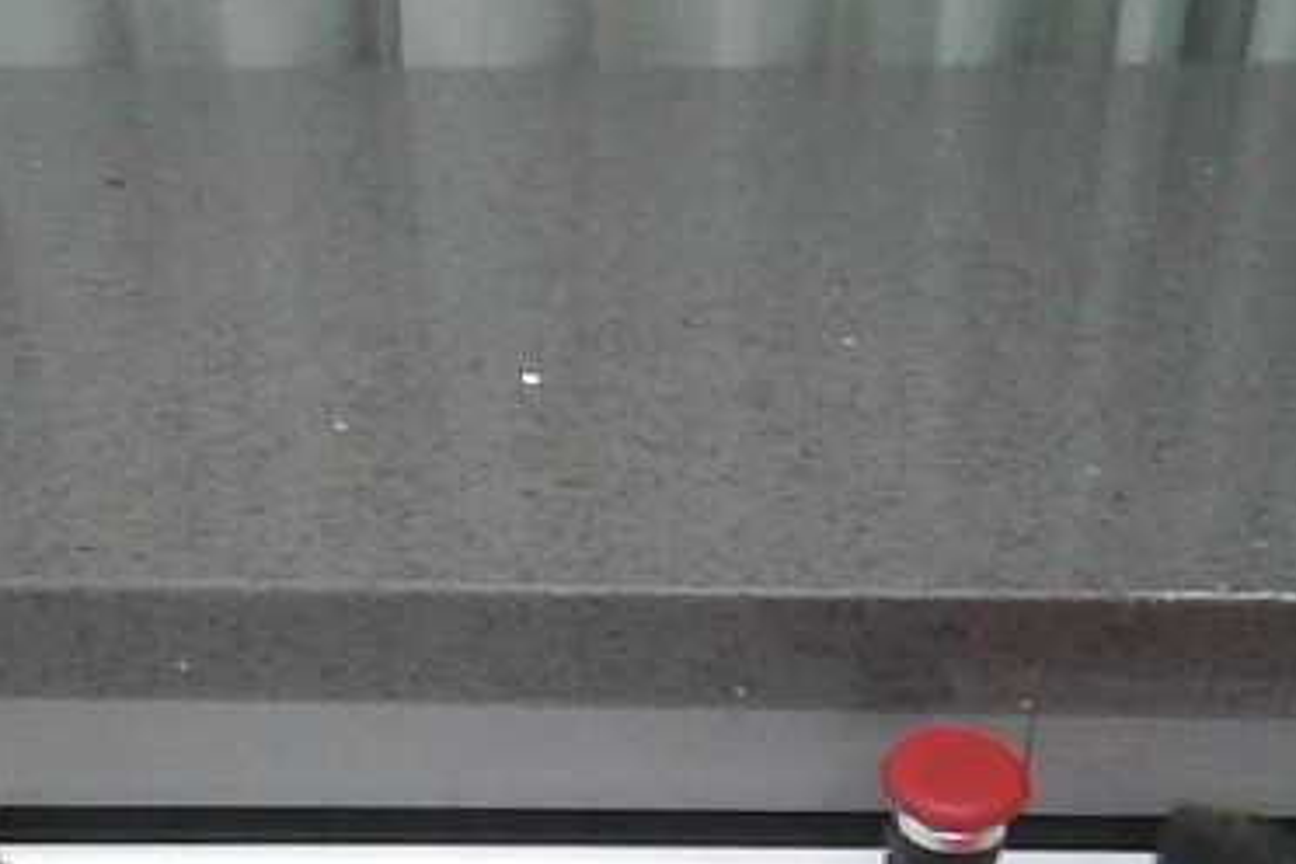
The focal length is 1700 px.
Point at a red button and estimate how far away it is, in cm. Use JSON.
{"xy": [959, 778], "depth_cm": 45.1}
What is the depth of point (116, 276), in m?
0.745
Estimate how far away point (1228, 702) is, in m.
0.505
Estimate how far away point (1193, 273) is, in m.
0.723
